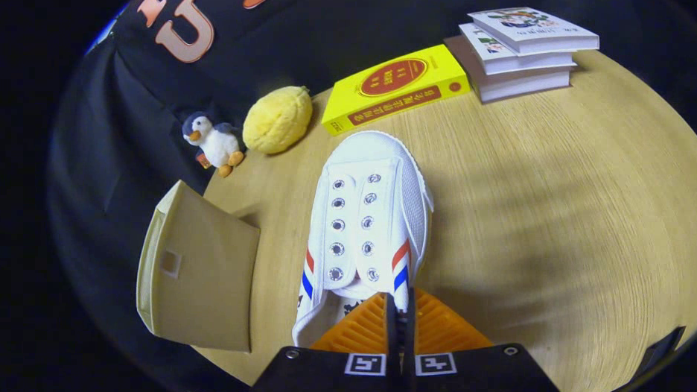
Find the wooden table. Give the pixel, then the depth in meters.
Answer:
[570,225], 0.146 meters

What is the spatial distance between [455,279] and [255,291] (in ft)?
0.954

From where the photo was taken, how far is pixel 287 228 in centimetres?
36.0

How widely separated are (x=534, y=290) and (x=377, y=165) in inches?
6.78

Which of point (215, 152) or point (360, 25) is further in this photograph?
point (215, 152)

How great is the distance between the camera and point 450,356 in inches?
2.41

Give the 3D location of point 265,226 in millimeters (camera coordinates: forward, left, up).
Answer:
(399, 144, -58)

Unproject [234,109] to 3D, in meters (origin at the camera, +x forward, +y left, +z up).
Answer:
(0.857, 0.478, 0.385)

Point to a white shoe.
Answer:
[368, 225]

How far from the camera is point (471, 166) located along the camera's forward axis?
24.0cm

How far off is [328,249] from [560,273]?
0.186 meters

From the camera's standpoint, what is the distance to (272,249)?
355 mm

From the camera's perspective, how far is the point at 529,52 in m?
0.188

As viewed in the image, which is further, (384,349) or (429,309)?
(429,309)

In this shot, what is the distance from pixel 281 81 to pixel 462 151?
66.1 centimetres

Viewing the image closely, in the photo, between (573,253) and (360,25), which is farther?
(360,25)

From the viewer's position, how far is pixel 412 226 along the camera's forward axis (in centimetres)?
13.9

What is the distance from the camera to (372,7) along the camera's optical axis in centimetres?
40.6

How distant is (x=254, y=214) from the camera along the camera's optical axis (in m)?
0.443
